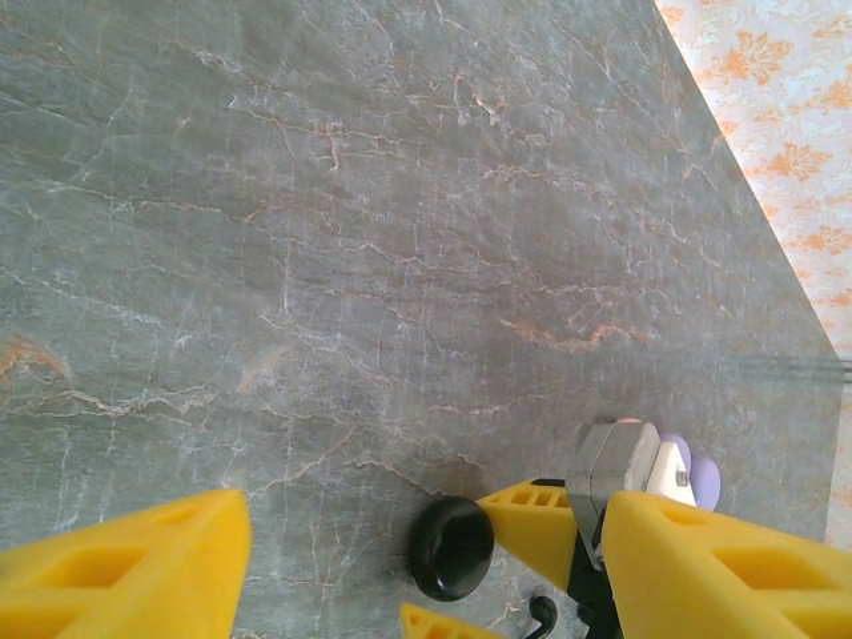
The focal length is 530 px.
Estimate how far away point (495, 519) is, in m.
0.272
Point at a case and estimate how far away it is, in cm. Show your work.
Pixel: (451, 546)
Opposite edges: (450, 497), (450, 601)
Span in pixels = 601 − 497 = 104 px
Physical span ≈ 4.8 cm
Depth = focal length × physical span ÷ span in pixels = 530 × 4.8 ÷ 104 = 24.5 cm
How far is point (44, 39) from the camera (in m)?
0.165
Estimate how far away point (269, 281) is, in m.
0.212
